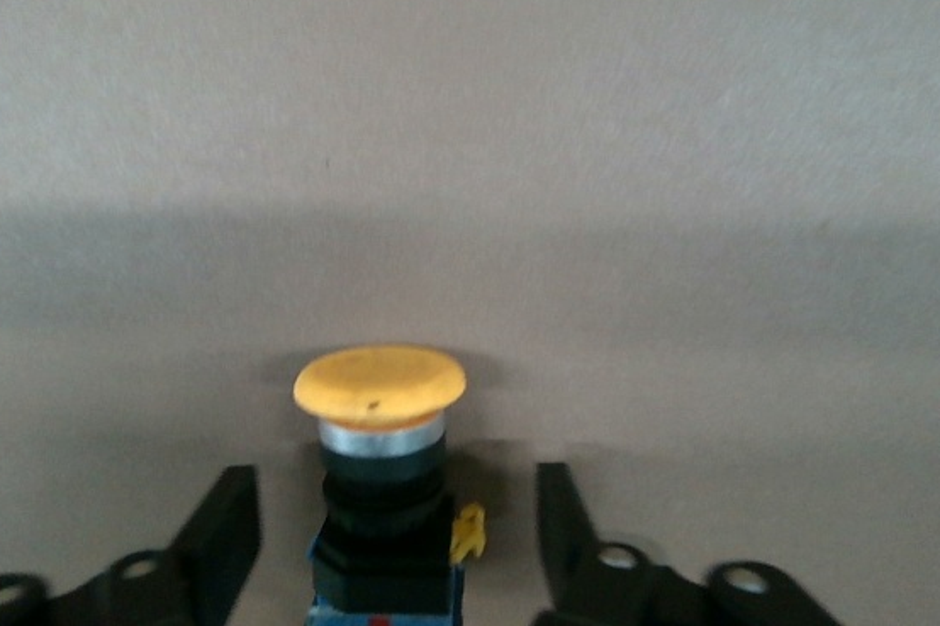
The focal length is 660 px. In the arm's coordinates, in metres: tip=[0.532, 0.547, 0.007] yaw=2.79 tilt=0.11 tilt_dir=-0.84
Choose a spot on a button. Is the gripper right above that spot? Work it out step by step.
Button: pixel (380, 469)
Going straight down, the gripper lands at: (396, 487)
Offset right in the picture ~ 0.000 m
Offset up in the picture ~ 0.014 m
Picture right, in the arm's axes = (cos(yaw), sin(yaw)) = (cos(2.79), sin(2.79)) = (-0.939, 0.344)
Picture up, in the arm's axes = (-sin(yaw), cos(yaw)) = (-0.344, -0.939)
Move = offset right * picture right + offset up * picture up = 0.000 * (-0.939, 0.344) + 0.014 * (-0.344, -0.939) = (-0.005, -0.013) m
New position = tip + move = (0.532, 0.547) + (-0.005, -0.013) = (0.527, 0.534) m
Length of the move = sqrt((-0.005)**2 + (-0.013)**2) = 0.014 m
Lined up (within 0.02 m)? 0.014 < 0.02, so yes
